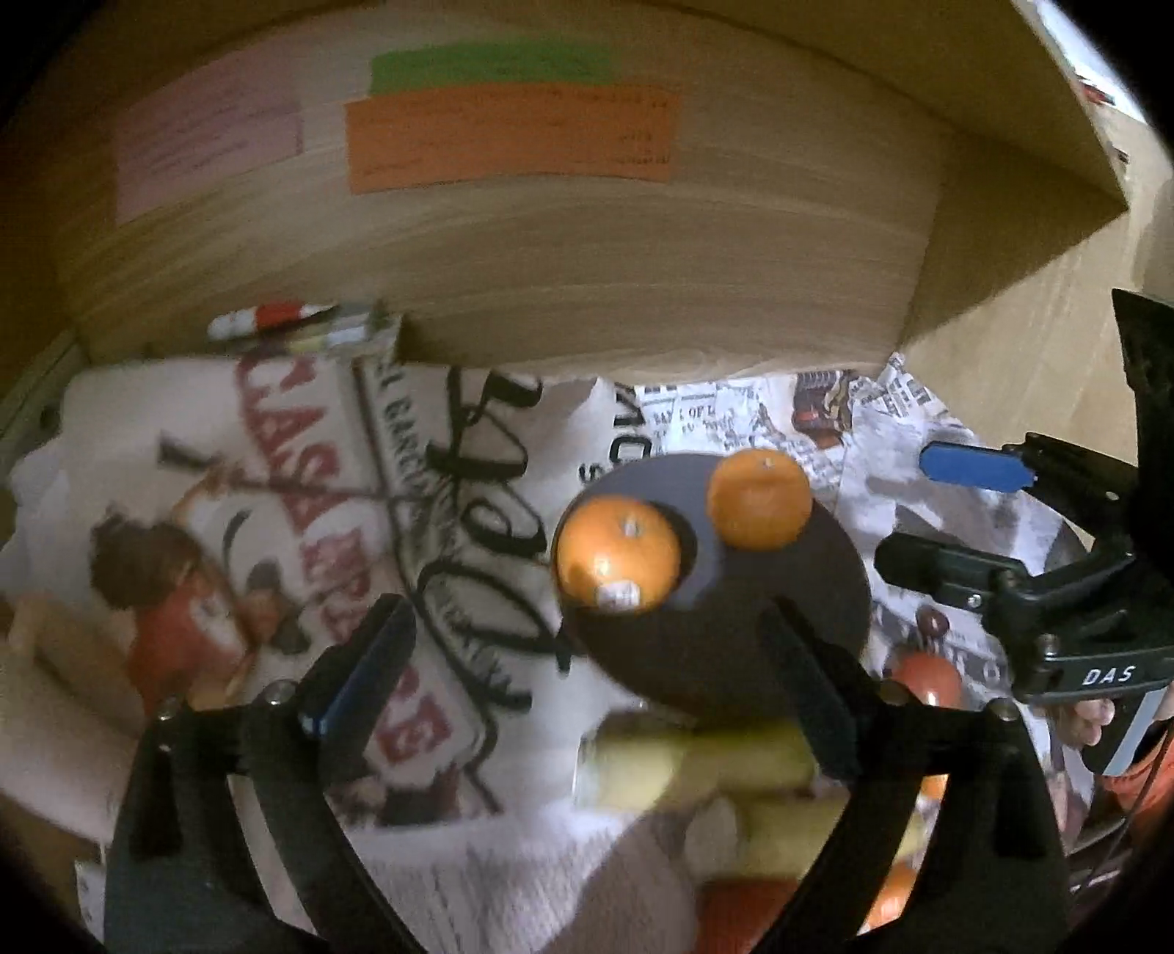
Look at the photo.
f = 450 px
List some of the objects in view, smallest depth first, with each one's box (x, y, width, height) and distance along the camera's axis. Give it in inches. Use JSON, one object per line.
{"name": "yellow cylindrical object", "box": [575, 721, 242, 91], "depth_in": 6.0}
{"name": "red tomato", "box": [892, 651, 71, 57], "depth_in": 6.6}
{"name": "newspaper sheet", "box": [0, 355, 1081, 599], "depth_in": 7.0}
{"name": "orange sticky note", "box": [346, 83, 333, 110], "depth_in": 8.1}
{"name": "red and white marker", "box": [208, 302, 128, 39], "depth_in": 8.3}
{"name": "orange fruit", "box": [555, 496, 126, 116], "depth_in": 8.3}
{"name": "dark round plate", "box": [562, 454, 308, 269], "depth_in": 8.6}
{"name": "orange fruit", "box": [707, 449, 106, 101], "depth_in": 9.7}

